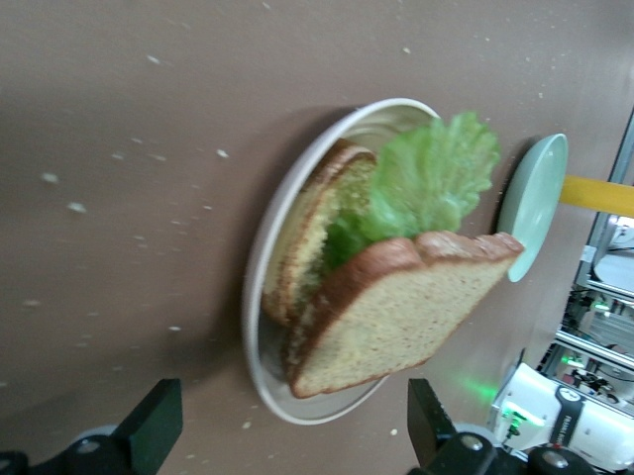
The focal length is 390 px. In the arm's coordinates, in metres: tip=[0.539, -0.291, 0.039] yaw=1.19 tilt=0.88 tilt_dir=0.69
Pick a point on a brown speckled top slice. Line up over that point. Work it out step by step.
Brown speckled top slice: at (397, 307)
Going straight down, the gripper lands at: (254, 355)
Offset right in the picture ≈ 0.055 m
Offset up in the picture ≈ 0.018 m
Picture right, in the arm's axes = (cos(yaw), sin(yaw)) = (cos(1.19), sin(1.19)) = (0.372, 0.928)
Picture up, in the arm's axes = (-sin(yaw), cos(yaw)) = (-0.928, 0.372)
Move = offset right × picture right + offset up × picture up = 0.055 × (0.372, 0.928) + 0.018 × (-0.928, 0.372) = (0.004, 0.058) m
Goal = tip + move = (0.539, -0.291) + (0.004, 0.058) = (0.543, -0.233) m
Distance to move = √(0.004² + 0.058²) = 0.058 m
Lined up before moving (within 0.02 m)? 0.058 ≥ 0.02, so no
